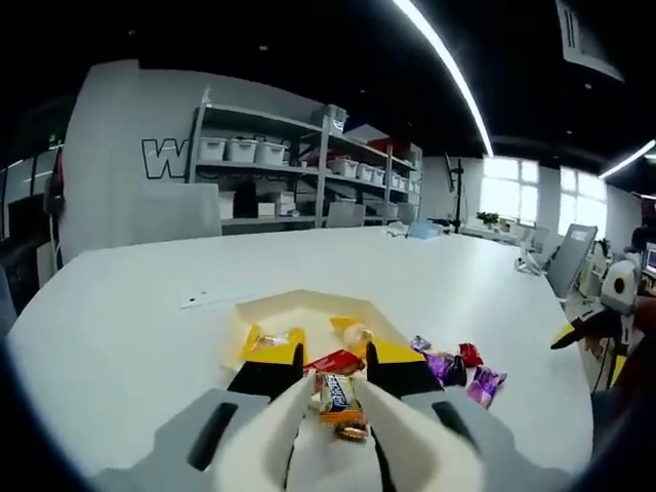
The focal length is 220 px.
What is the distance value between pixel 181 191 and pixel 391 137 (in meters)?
4.353

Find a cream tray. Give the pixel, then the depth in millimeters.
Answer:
[292,305], 310 millimeters

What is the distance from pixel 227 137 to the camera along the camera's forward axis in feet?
6.726

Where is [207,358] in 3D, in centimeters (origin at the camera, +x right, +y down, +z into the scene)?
(-14.0, 12.5, 18.9)

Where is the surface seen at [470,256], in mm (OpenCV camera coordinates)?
(588, 42, 786)

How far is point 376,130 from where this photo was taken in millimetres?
3822

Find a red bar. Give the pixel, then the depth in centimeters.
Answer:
[333,361], 18.9 centimeters

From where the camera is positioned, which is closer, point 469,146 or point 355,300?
point 355,300

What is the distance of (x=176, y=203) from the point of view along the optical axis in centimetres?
78.2

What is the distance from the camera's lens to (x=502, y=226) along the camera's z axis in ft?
8.557

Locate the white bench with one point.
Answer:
(123,318)

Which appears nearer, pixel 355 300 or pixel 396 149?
pixel 355 300

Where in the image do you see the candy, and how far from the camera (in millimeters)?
(338,397), 101 millimeters

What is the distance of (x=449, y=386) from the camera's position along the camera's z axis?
165mm

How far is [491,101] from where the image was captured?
2.111 meters

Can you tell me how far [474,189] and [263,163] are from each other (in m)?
4.972

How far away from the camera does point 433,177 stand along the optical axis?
4852mm

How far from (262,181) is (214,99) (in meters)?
1.261

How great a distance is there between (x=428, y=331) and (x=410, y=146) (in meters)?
4.977

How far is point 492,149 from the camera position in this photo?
3.716 meters

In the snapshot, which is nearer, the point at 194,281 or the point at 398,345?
the point at 398,345
